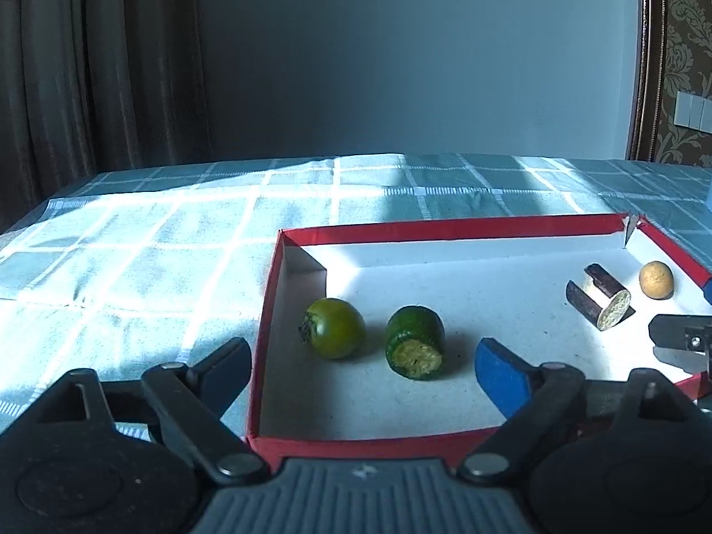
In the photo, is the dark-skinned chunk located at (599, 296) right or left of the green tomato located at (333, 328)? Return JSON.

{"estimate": "right"}

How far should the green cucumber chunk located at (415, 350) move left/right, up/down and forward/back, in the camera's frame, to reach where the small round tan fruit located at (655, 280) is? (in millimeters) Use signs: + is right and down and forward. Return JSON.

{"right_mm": 199, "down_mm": -27, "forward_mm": 55}

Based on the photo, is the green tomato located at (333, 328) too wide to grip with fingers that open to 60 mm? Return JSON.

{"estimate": false}

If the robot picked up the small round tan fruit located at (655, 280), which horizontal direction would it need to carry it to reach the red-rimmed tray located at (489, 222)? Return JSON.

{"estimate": "left"}

